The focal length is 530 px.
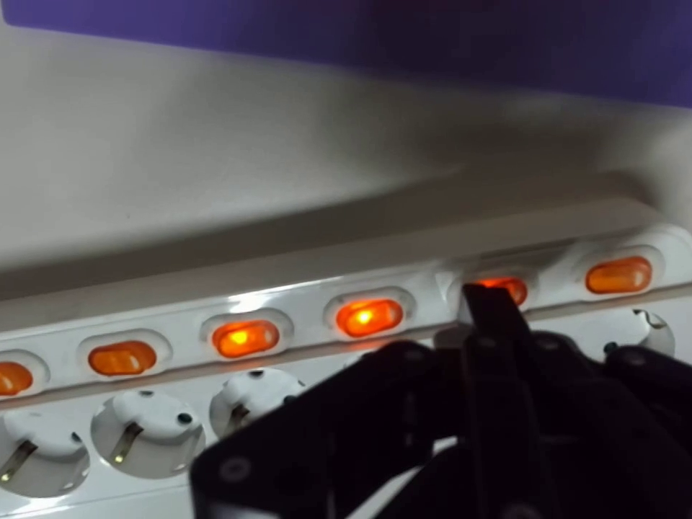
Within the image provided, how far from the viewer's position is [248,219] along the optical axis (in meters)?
0.202

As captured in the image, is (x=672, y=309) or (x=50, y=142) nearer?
(x=672, y=309)

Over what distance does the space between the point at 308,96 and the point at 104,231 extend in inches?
3.55

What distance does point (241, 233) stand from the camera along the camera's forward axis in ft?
0.670

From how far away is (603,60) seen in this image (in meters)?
0.178

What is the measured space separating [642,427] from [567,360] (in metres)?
0.032

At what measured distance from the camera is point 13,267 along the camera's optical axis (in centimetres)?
21.0

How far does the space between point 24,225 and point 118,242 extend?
3.2cm

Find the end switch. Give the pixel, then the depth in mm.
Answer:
(619, 274), 164 mm

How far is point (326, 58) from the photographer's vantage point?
18.0 centimetres

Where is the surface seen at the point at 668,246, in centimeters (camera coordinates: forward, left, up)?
(16.0, -10.3, 0.4)

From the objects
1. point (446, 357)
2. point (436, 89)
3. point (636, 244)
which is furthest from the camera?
point (436, 89)

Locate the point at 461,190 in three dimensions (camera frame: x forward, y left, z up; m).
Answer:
(0.197, -0.044, 0.026)

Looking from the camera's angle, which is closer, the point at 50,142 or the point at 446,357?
the point at 446,357

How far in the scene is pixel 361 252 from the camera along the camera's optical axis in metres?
0.180

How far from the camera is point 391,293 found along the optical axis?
0.547ft

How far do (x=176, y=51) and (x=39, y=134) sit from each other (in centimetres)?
5.6

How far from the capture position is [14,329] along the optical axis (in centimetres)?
17.7
